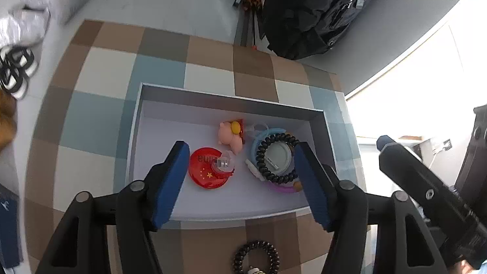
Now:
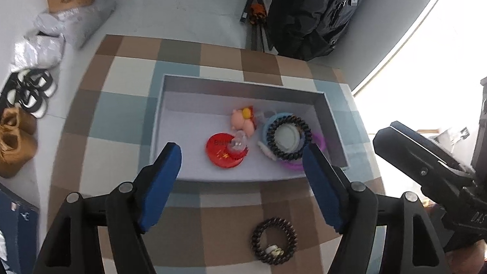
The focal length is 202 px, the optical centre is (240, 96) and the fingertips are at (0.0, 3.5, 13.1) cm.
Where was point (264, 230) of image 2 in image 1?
[247, 253]
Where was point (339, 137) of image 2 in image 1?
[332, 153]
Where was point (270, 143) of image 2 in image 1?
[259, 163]
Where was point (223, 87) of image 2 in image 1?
[210, 99]
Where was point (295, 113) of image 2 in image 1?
[288, 129]
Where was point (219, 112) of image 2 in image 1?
[205, 122]
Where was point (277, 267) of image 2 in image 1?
out of view
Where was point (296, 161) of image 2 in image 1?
[286, 184]
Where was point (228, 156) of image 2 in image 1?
[213, 175]
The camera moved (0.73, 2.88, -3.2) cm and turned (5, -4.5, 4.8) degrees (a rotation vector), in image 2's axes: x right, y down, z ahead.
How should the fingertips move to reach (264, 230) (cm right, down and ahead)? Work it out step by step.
Match in image 1: (247, 253)
Lens distortion: too large to triangulate
Estimated depth: about 17.2 cm
Right of the camera: about 2.5 cm
Down from the camera: about 13.7 cm
Offset = (right, down, depth) - fingertips = (2.5, 13.7, 17.2) - (0.0, 3.5, 13.1) = (2.5, 10.2, 4.1) cm
Is that point where the fingertips would close? no
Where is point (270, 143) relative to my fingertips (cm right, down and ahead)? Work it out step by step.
Match in image 1: (259, 163)
Lens distortion: small
Corrected for the turn = (259, 163) rotated by (-5, 4.5, -4.8) degrees = (283, 182)
Shift in y = 182 - 143 = 39 px
Pixels from centre = 182 - 96 = 86 px
Depth = (focal length * move down - pixels from centre * move ahead) / shift = (202 * 2.88 - 86 * (-3.2)) / 39 = (581.76 - (-275.2)) / 39 = 856.96 / 39 = 22.0 cm
Right of the camera: about 3.3 cm
Down from the camera: about 5.3 cm
Offset = (right, down, depth) - fingertips = (3.3, 5.3, 22.0) - (0.0, 3.5, 13.1) = (3.3, 1.8, 8.9) cm
Is that point where the fingertips would close? no
